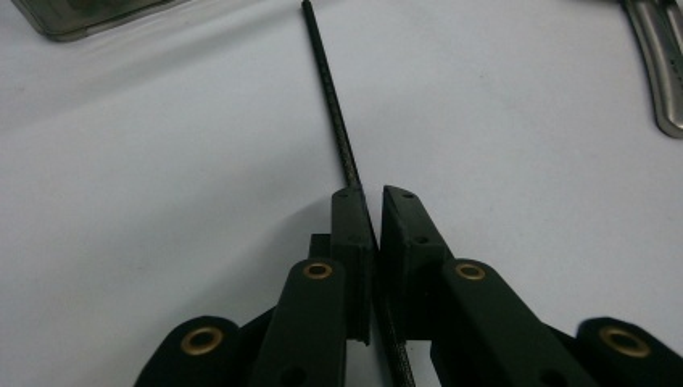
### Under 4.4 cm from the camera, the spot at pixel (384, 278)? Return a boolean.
False

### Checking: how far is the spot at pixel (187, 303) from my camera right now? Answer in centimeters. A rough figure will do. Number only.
10

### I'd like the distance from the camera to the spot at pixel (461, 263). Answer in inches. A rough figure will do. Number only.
3

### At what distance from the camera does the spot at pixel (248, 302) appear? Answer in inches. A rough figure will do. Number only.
4

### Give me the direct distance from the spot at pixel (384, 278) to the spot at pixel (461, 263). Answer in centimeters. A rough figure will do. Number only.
2

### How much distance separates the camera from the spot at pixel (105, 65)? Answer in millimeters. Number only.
132

